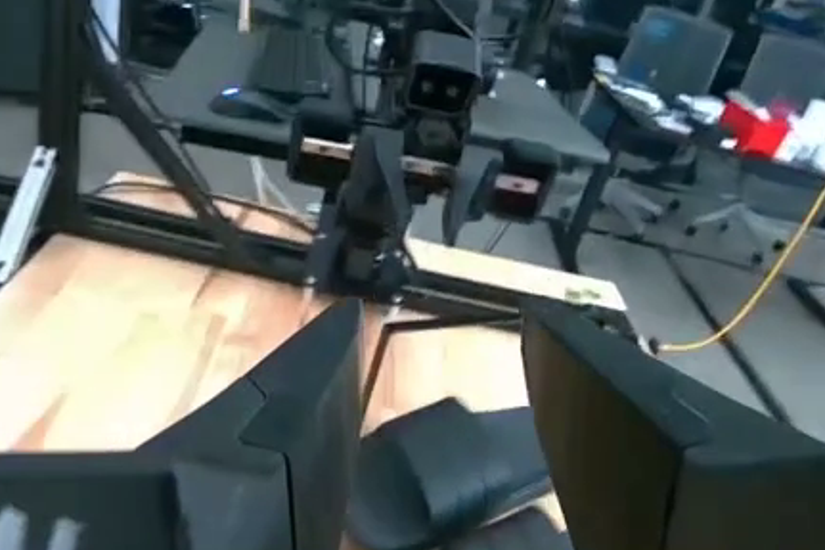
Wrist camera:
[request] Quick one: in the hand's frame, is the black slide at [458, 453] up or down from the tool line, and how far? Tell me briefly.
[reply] The gripper should go 10.4 inches down.
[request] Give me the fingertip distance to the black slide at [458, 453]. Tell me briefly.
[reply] 14.8 inches.
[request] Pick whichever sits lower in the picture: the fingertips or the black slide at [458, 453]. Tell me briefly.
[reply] The black slide at [458, 453] is lower in the picture.
